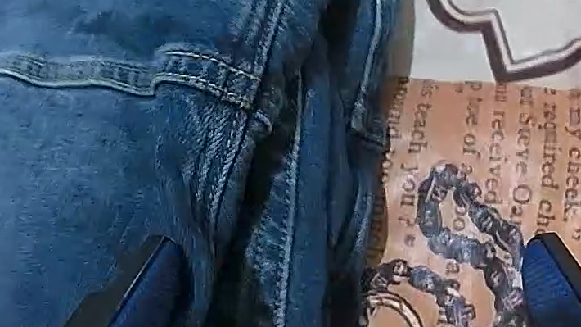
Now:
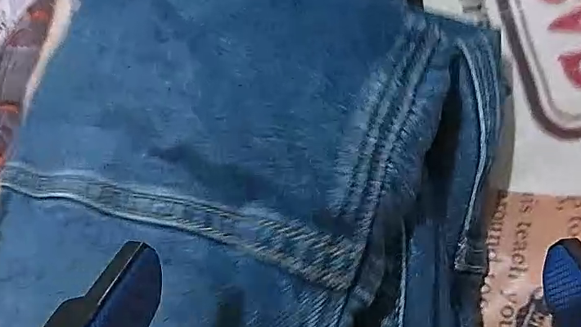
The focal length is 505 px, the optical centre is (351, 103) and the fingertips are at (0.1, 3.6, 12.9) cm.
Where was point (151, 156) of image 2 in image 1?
[77, 32]
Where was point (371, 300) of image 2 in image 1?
[270, 126]
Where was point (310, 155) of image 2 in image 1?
out of view
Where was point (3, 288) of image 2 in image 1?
out of view
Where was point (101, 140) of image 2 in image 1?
[32, 26]
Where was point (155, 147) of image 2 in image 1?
[80, 23]
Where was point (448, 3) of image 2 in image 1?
out of view
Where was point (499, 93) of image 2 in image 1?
out of view
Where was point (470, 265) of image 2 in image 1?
[369, 133]
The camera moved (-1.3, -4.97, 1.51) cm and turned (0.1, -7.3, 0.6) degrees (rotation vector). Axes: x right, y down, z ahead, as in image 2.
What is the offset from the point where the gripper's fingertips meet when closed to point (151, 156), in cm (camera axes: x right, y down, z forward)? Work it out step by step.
In image 1: (77, 32)
Lens distortion: too large to triangulate
Depth by eye ≈ 17.4 cm
Right of the camera ≈ -7.3 cm
Down from the camera ≈ 1.9 cm
From the fingertips = (right, down, depth) − fingertips = (-7.3, 1.9, 17.4) − (0.1, 3.6, 12.9) = (-7.4, -1.7, 4.5) cm
Would closing now pinch that exact spot? no
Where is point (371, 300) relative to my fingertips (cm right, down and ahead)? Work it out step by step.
In image 1: (270, 126)
Lens distortion: small
Corrected for the turn = (270, 126) rotated by (-0.1, 7.3, -0.6) degrees = (335, 127)
Parallax in y = 127 − 300 = -173 px
Pixels from centre = 127 − 103 = 24 px
Depth = (focal length × move down − pixels from centre × move ahead) ÷ parallax = (505 × (-4.97) − 24 × 1.51) ÷ (-173) = (-2509.85 − 36.24) ÷ (-173) = -2546.09 ÷ (-173) = 14.7 cm
Right of the camera ≈ 0.6 cm
Down from the camera ≈ 6.1 cm
From the fingertips = (right, down, depth) − fingertips = (0.6, 6.1, 14.7) − (0.1, 3.6, 12.9) = (0.5, 2.5, 1.8) cm
Would closing now pinch that exact spot? no
